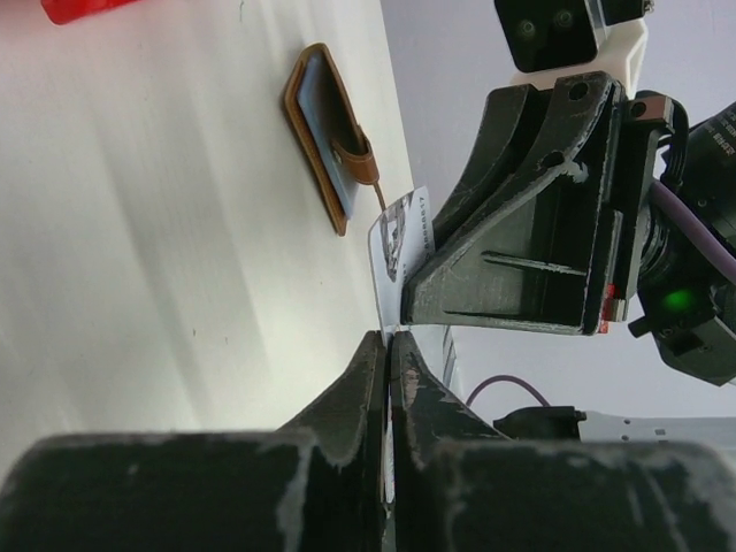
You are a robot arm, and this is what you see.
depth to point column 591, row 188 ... 18.4 cm.
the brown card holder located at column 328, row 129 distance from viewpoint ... 32.6 cm.
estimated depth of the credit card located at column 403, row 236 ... 14.9 cm.
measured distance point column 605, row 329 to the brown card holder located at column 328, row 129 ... 21.6 cm.
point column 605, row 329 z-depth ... 18.8 cm.
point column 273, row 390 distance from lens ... 24.1 cm.
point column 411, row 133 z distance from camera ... 66.4 cm.
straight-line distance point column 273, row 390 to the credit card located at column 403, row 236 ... 12.7 cm.
